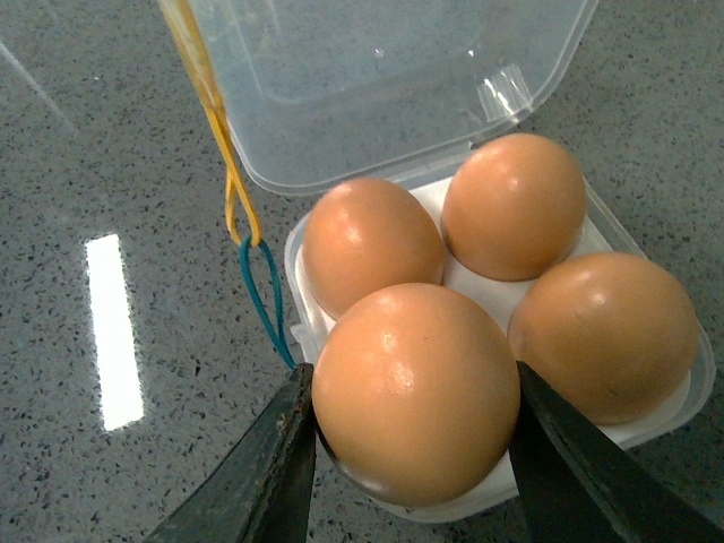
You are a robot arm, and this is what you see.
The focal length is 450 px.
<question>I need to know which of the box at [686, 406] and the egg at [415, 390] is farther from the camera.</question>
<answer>The box.</answer>
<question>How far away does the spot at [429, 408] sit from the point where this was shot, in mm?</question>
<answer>74 mm.</answer>
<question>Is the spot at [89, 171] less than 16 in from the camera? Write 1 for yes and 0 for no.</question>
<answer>1</answer>
